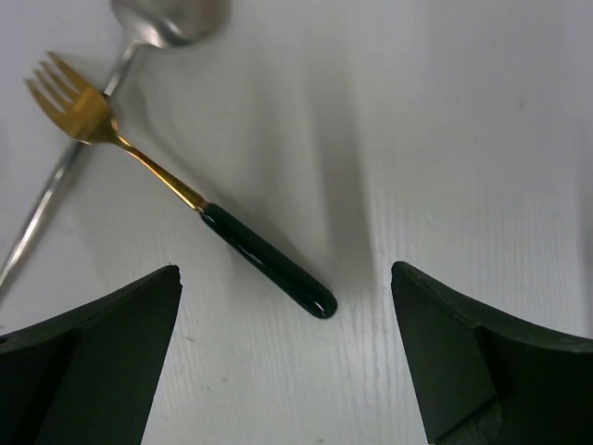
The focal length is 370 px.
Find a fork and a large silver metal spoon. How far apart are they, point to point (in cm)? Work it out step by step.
Fork: at (72, 104), depth ≈ 17.1 cm
Large silver metal spoon: at (161, 23), depth ≈ 17.2 cm
Difference in the image plane ≈ 5.7 cm
Depth difference = 17.2 - 17.1 = 0.1 cm
Straight-line distance = √(difference in the image plane² + depth difference²) = √(5.7² + 0.1²) = 5.7 cm
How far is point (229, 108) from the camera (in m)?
0.180
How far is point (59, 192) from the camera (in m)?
0.184
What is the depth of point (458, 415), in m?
0.088
